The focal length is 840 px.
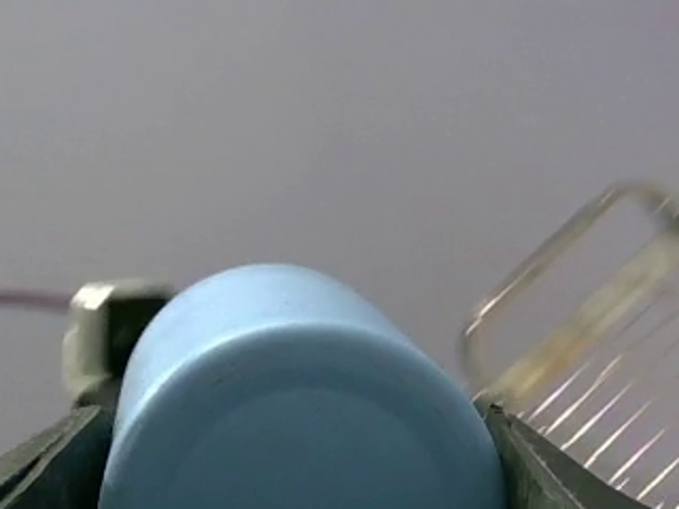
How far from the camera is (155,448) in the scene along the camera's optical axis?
0.11 metres

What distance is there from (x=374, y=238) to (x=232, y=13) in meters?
0.23

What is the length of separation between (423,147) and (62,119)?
1.040 ft

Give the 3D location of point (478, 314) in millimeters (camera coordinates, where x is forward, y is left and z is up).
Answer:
(610, -101, -45)

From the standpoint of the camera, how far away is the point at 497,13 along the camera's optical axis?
2.570 feet

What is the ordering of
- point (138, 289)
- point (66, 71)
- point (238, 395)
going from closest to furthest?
1. point (238, 395)
2. point (138, 289)
3. point (66, 71)

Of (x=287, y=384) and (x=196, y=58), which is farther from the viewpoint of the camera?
(x=196, y=58)

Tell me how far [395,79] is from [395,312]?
21.2 centimetres

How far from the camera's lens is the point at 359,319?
12.0 centimetres

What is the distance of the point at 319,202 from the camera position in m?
0.76

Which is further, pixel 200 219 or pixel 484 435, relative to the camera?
pixel 200 219

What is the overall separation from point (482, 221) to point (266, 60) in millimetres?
247

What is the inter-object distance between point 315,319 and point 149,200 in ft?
2.07

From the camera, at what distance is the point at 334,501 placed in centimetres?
11.2

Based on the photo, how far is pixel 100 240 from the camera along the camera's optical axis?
71.5 centimetres

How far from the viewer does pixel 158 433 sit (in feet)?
0.36

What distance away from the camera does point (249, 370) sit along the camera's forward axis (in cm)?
11.1

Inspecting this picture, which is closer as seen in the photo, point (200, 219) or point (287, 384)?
point (287, 384)

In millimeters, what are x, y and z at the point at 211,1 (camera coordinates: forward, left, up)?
(726, 109, 214)

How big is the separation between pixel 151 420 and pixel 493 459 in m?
0.05

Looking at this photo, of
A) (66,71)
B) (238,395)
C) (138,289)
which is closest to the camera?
(238,395)

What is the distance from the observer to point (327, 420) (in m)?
0.11

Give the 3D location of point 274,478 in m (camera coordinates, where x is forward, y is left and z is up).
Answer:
(0.111, 0.009, -0.030)
